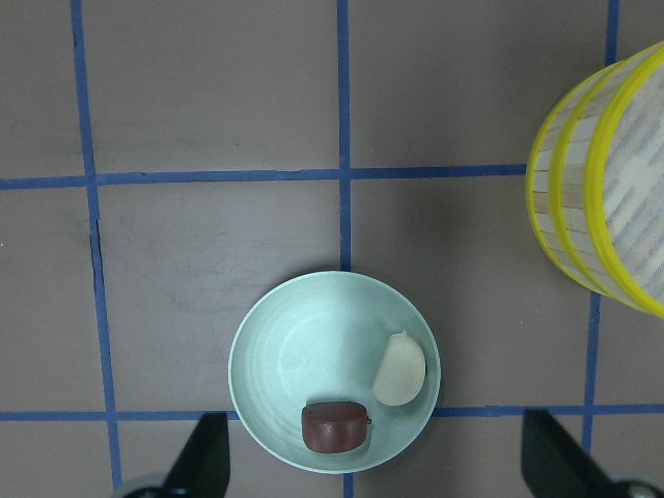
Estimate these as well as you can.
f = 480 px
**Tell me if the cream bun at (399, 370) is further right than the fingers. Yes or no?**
Yes

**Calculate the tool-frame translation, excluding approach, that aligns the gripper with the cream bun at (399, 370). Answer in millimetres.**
Aligning the claw with the cream bun at (399, 370) in the tool frame takes 46 millimetres right and 80 millimetres down.

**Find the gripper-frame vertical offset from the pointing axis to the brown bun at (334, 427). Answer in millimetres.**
For the arm to point straight at the brown bun at (334, 427), its up/down shift in the gripper frame is 134 millimetres down.

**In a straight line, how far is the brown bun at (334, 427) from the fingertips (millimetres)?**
Measured at the fingertips, my distance to the brown bun at (334, 427) is 298 millimetres.

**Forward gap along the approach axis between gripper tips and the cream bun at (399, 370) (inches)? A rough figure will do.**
The cream bun at (399, 370) lies ahead of the gripper tips, along the gripper axis, by 10 inches.

